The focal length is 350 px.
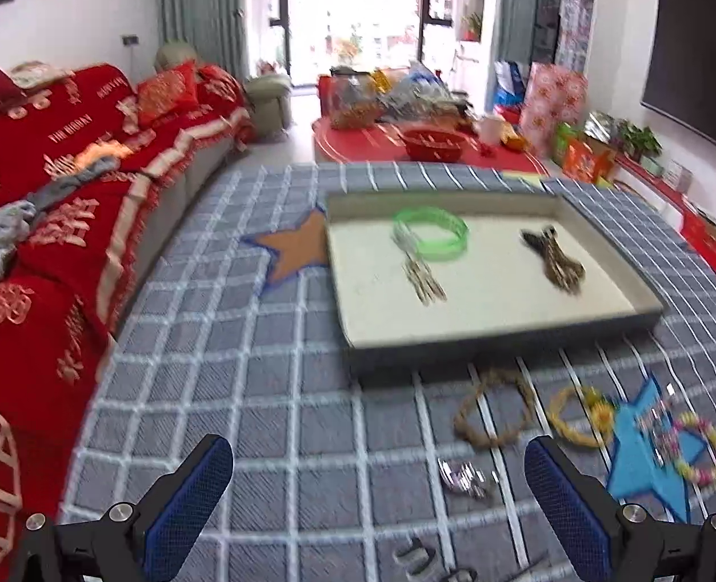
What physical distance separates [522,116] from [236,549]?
2.872 meters

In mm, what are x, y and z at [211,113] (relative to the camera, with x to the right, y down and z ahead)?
(-792, -977, 1620)

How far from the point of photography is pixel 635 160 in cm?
173.5

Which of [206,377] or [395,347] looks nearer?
[395,347]

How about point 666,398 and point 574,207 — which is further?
point 574,207

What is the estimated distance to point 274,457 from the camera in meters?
0.181

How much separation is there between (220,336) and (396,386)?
5.46 inches

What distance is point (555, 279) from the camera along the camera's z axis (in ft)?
0.968

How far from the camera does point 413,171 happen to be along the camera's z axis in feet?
1.633

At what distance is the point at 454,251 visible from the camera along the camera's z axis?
0.316 meters

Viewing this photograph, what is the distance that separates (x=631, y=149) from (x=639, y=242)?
2.211m

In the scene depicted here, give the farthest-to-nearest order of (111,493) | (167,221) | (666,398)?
(167,221) → (666,398) → (111,493)

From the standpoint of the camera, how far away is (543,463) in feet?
0.281

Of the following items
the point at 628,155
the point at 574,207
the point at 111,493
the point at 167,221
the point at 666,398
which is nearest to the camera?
the point at 111,493

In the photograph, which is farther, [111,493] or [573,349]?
[573,349]

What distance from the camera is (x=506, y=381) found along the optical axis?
0.216 metres

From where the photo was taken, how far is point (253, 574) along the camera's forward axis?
129 millimetres

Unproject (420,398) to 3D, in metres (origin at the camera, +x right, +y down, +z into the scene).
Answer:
(0.039, 0.066, 0.210)

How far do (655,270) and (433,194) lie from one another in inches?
11.88

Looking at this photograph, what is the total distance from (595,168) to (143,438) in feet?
8.194

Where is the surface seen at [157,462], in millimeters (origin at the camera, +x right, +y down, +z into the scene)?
(-128, 101, 175)

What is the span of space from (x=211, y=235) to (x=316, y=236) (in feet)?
0.402

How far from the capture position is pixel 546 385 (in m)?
0.212
